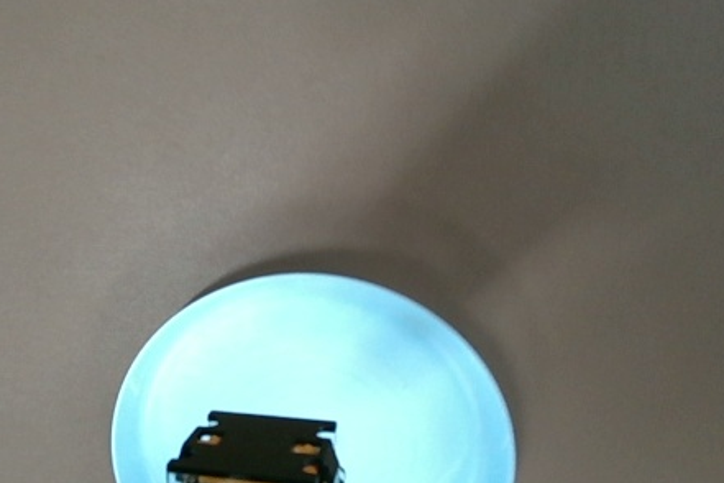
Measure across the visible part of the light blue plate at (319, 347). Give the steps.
True span ≈ 17.7 cm
Edge pixels: (128, 371), (514, 459)
Span in pixels = √((514 − 128)² + (459 − 371)²) = 396 px
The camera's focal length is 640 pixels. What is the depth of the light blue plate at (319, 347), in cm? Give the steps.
Distance from the camera = focal length × true span ÷ span in pixels = 640 × 17.7 ÷ 396 = 28.6 cm
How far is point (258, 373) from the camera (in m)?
0.296
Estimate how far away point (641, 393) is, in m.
0.285
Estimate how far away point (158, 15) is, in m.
0.258
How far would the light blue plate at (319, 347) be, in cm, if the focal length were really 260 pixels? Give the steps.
Distance from the camera = focal length × true span ÷ span in pixels = 260 × 17.7 ÷ 396 = 11.6 cm
